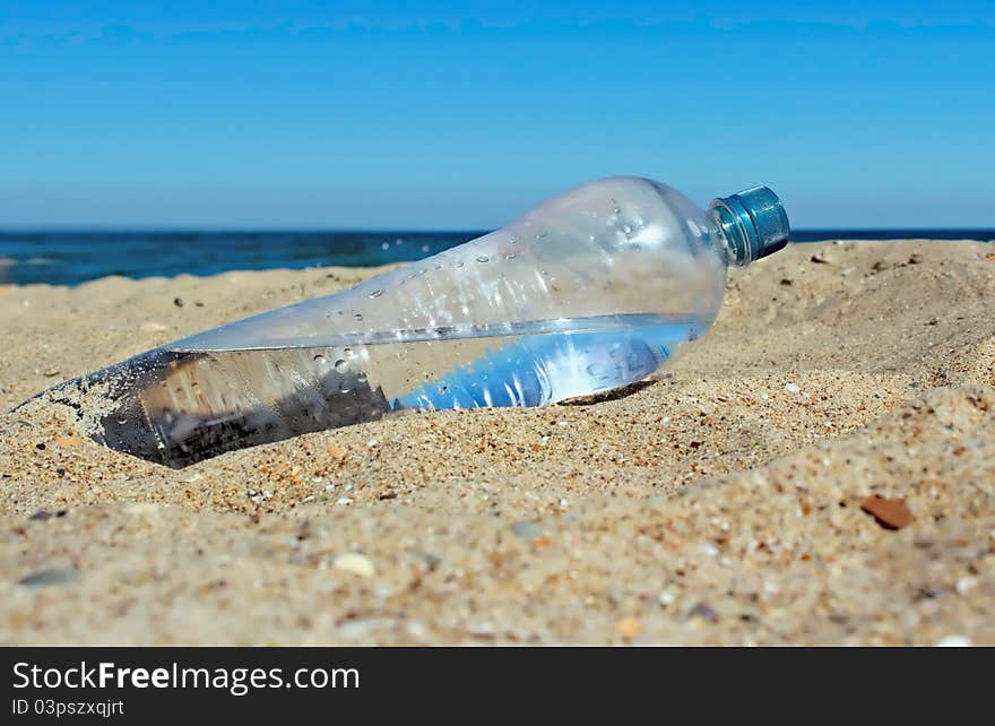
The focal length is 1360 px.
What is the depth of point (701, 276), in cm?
54.5
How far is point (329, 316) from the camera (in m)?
0.492
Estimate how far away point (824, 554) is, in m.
0.342
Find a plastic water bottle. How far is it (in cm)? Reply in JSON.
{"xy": [450, 329], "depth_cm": 50.0}
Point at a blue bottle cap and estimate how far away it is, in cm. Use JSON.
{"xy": [752, 223], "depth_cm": 55.2}
